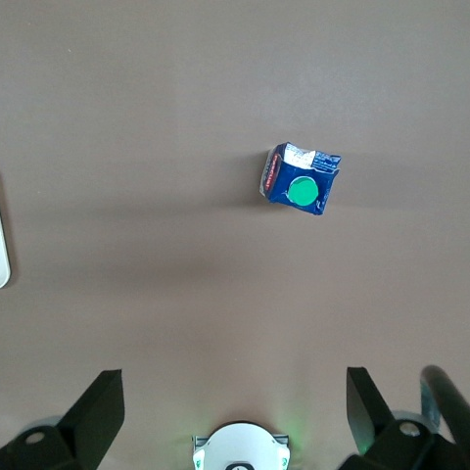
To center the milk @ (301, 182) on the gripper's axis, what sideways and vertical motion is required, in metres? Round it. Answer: 0.06 metres to the right, 0.09 metres up
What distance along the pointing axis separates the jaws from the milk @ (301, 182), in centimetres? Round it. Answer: 27 centimetres
